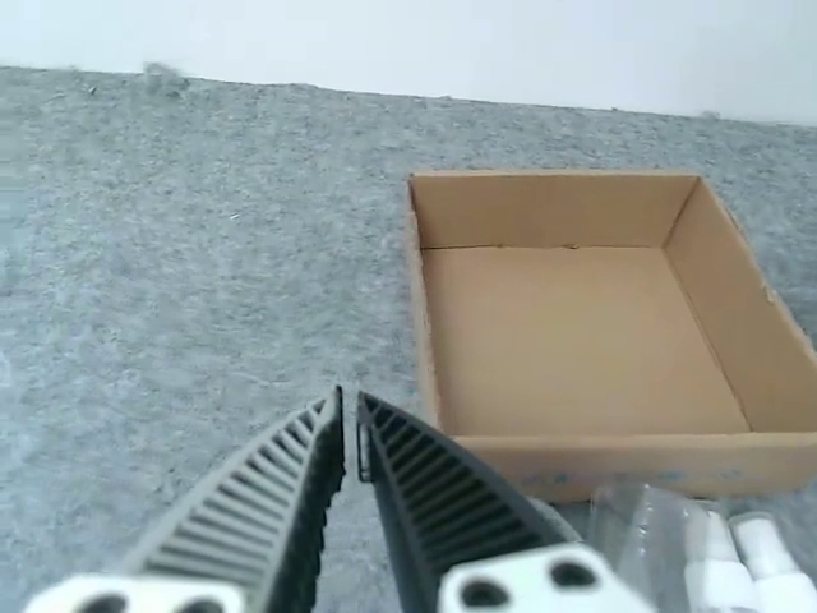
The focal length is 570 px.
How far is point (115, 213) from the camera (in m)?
0.348
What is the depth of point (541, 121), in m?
0.430
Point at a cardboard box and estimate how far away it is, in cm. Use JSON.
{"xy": [715, 273], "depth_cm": 29.4}
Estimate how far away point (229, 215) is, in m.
0.351
